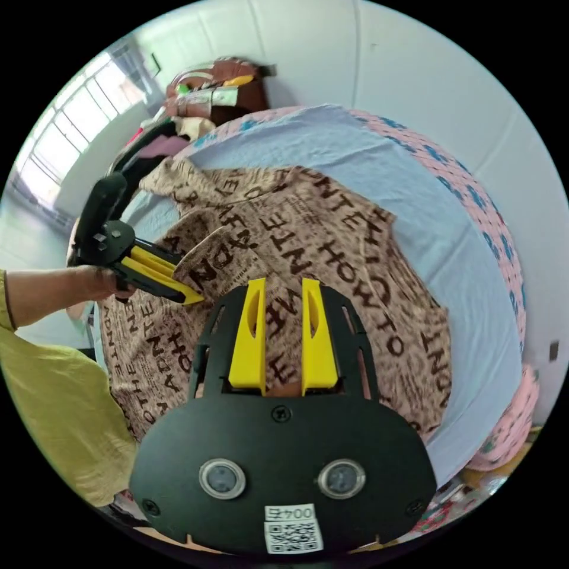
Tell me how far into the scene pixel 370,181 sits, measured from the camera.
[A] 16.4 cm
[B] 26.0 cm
[B] 26.0 cm
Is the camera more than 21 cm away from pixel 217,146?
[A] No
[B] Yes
[B] Yes
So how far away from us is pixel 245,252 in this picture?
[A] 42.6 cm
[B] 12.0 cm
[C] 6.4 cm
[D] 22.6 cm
[D] 22.6 cm
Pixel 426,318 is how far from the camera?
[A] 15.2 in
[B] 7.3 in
[B] 7.3 in
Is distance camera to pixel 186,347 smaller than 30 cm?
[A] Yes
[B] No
[A] Yes
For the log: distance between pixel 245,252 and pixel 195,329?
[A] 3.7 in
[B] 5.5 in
[B] 5.5 in
